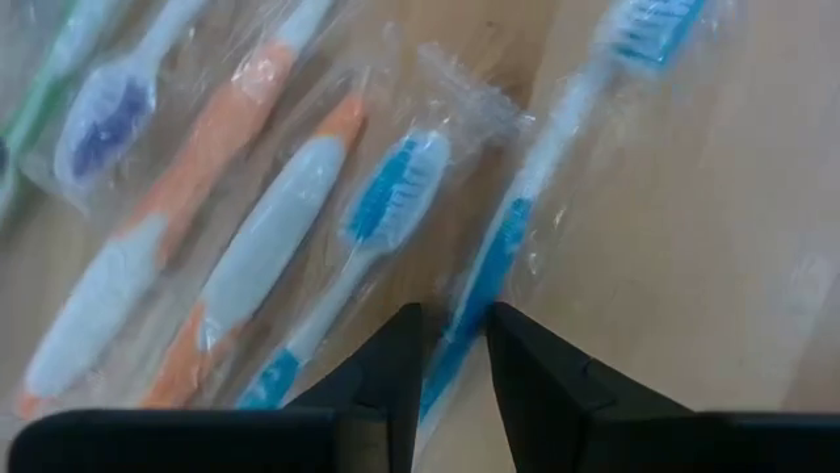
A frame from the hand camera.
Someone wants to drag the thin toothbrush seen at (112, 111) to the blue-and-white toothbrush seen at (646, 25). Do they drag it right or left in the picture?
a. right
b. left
a

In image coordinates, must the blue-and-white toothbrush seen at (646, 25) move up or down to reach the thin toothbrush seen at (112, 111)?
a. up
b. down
b

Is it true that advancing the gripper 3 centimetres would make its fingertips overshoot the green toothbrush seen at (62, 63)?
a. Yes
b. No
a

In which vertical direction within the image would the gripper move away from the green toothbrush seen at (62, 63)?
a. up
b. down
b

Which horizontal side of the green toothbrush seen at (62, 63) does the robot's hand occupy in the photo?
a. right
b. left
a

